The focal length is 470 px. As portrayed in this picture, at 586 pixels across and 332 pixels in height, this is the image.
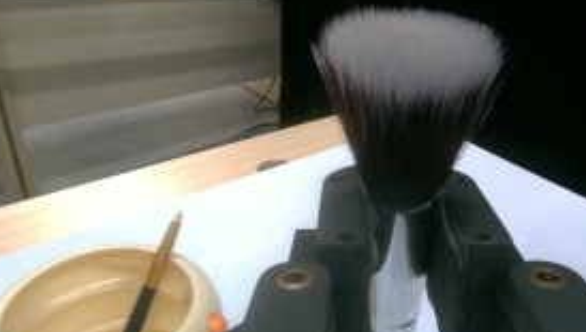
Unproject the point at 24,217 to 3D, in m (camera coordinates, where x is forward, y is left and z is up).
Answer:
(0.456, 0.243, -0.047)

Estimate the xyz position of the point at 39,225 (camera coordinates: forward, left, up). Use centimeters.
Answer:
(44.7, 22.6, -5.4)

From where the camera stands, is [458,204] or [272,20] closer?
[458,204]

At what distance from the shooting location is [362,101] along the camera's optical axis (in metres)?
0.076

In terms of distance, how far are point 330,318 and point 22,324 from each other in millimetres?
213

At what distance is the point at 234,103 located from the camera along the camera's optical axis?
2.190m

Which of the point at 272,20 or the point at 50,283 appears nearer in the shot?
the point at 50,283

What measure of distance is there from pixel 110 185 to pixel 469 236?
489 millimetres

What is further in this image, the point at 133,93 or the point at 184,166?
the point at 133,93

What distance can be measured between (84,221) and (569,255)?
1.520 feet

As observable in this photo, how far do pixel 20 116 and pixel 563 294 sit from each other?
5.196 feet

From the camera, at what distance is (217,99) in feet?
7.110

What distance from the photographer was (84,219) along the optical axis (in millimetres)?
459

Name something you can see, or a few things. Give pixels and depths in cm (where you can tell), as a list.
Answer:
- makeup brush (409, 123): 7.4 cm
- thin wooden-handled brush (150, 277): 23.9 cm
- cream ring-stacked cup (67, 330)

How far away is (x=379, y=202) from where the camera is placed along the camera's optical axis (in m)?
0.084

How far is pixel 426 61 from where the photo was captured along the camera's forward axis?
75 millimetres

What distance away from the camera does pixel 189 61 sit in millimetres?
1712

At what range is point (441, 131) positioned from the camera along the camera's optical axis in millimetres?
74
